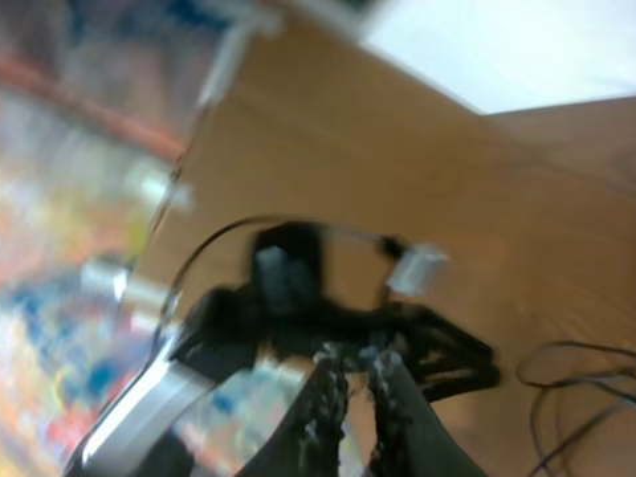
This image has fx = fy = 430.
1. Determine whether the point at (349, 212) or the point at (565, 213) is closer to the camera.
The point at (565, 213)
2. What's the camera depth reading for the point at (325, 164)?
About 105.7 cm
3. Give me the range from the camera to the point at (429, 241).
About 99.5 cm
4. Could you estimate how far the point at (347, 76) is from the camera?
About 102.1 cm
